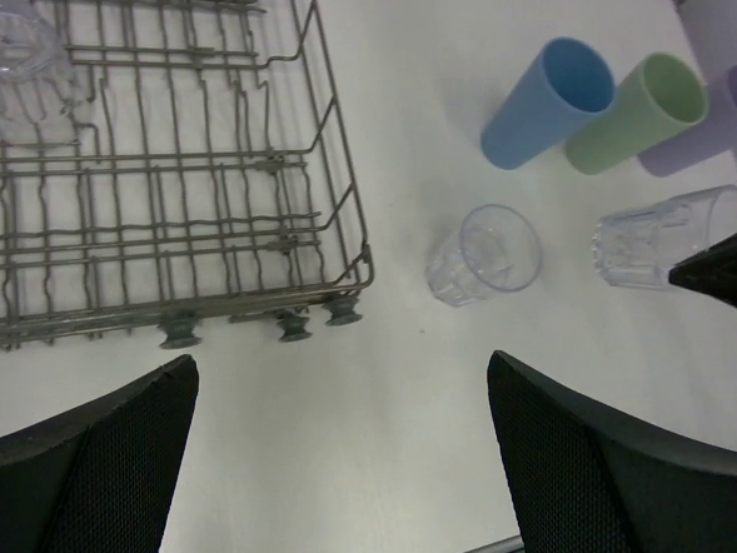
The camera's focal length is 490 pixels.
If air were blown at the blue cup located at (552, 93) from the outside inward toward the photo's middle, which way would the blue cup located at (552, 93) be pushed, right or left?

left

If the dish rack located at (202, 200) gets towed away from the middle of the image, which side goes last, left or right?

right

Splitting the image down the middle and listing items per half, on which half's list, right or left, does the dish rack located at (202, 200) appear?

left

